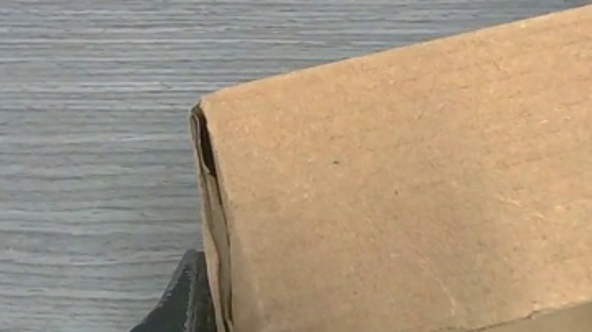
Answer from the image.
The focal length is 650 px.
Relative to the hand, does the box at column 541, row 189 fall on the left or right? Right.
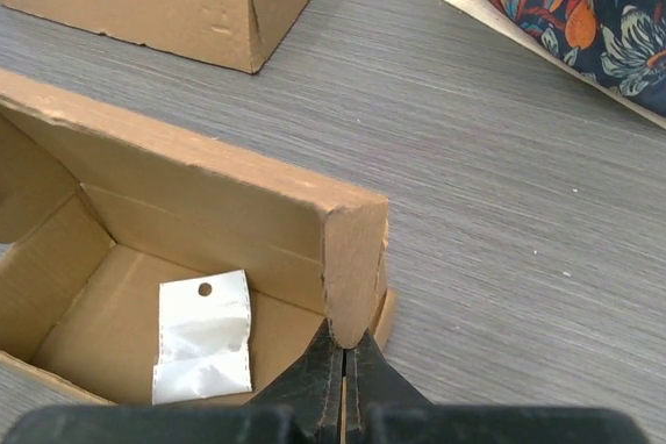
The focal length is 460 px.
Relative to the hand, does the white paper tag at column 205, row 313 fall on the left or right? Left.
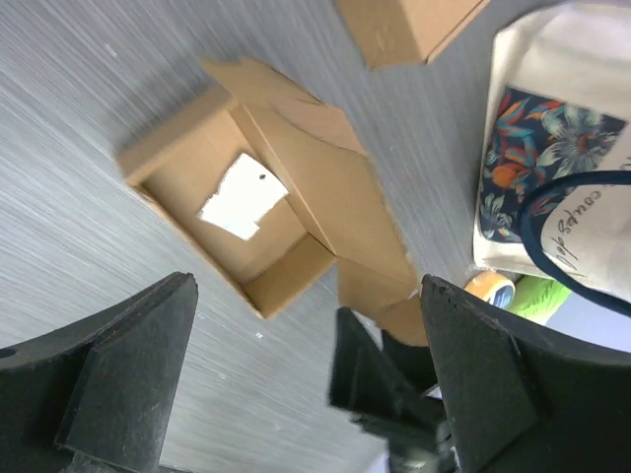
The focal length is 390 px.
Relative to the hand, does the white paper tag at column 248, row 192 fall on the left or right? Left.
